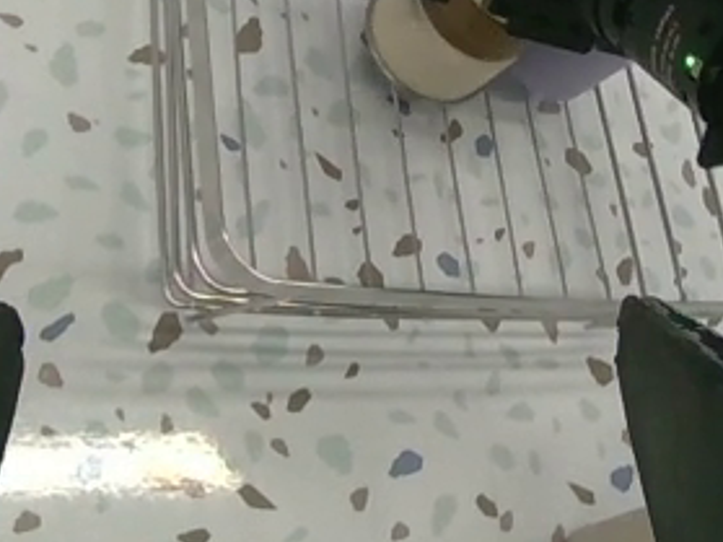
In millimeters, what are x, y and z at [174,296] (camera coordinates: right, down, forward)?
(-81, 10, 444)

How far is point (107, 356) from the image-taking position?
1.391 ft

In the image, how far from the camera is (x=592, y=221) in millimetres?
594

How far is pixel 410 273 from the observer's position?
0.517m

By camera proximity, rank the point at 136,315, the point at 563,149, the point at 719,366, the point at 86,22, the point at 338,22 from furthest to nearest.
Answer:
the point at 563,149 → the point at 338,22 → the point at 86,22 → the point at 136,315 → the point at 719,366

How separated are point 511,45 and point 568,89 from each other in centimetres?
8.7

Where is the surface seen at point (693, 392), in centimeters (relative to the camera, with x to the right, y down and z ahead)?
(3.8, 1.4, 11.9)

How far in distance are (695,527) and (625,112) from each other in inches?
21.97

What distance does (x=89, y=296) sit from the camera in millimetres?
428

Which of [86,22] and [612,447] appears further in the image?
[612,447]

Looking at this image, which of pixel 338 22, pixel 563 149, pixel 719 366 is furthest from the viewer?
pixel 563 149

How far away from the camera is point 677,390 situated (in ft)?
0.408

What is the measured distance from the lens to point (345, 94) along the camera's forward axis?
0.530 meters

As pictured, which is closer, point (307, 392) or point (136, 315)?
point (136, 315)

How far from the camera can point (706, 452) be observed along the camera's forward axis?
115 mm

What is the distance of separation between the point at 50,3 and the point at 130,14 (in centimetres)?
3.8

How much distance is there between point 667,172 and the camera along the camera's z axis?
25.41 inches

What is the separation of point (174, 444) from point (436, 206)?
7.56 inches

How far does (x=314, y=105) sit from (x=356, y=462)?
0.179m

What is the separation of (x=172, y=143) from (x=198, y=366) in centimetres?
10.4

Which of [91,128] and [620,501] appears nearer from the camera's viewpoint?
[91,128]

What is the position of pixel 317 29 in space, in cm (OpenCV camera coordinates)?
(-2.4, -13.0, 53.4)

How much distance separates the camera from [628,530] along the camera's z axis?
0.474 meters
